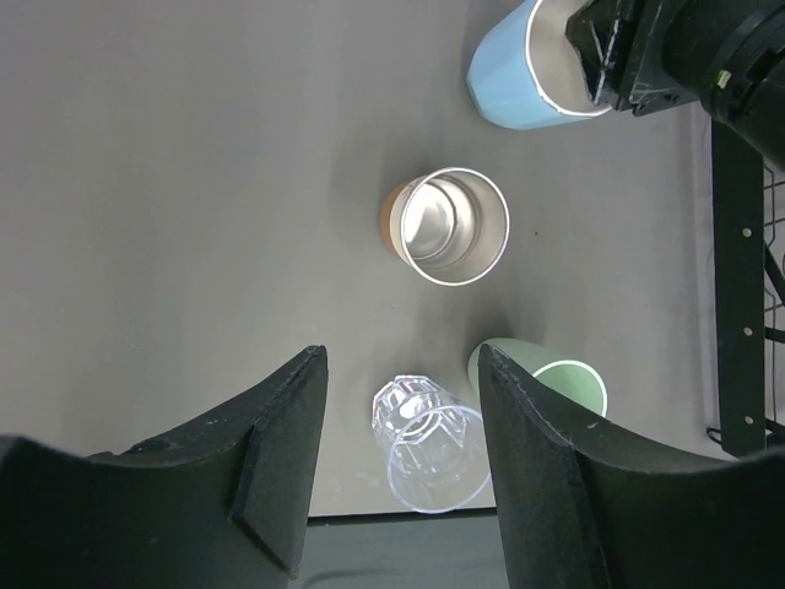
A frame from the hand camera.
(1) Is it untrue that the mint green tumbler is not left of the silver metal cup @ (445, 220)?
Solution: No.
(2) Is it true that the mint green tumbler is anywhere but the right half of the image?
Solution: No.
